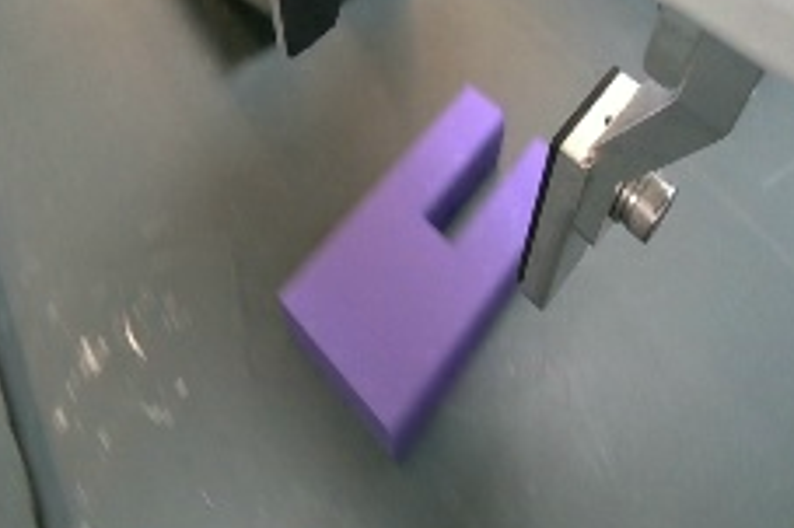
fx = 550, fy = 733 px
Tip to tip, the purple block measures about 10.1 centimeters.
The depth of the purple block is 17.6 centimeters.
